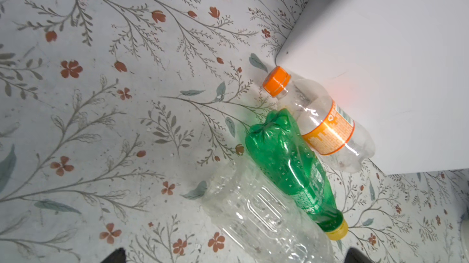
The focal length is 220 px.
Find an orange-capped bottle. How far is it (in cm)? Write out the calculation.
Position in the image: (343, 144)
Edges: (271, 71), (361, 162)
Apparent size = √((361 − 271)² + (162 − 71)²) = 128 px
Actual size ≈ 15.1 cm
Distance = focal length × actual size ÷ apparent size = 220 × 15.1 ÷ 128 = 26.0 cm
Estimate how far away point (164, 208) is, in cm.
19.9
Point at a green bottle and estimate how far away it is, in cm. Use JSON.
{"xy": [278, 149], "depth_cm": 21.9}
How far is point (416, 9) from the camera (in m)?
0.174
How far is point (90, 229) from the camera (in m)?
0.171
